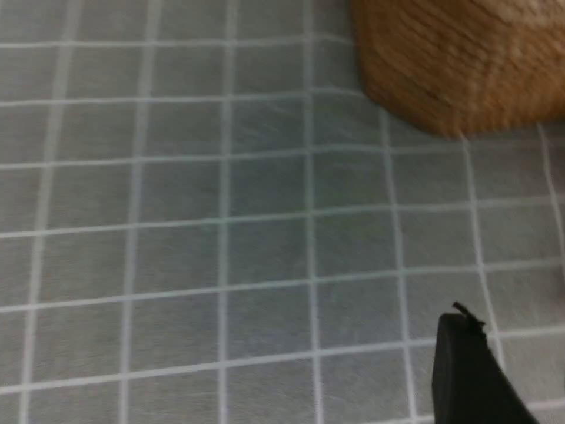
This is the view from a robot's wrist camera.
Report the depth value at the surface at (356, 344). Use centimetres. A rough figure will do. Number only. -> 27
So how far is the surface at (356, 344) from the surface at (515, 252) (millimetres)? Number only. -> 107
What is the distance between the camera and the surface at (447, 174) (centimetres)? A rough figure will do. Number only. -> 31
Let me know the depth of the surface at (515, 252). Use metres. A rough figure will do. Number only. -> 0.30
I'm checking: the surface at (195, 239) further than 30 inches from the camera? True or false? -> false
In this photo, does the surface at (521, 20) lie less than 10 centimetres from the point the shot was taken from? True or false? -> false
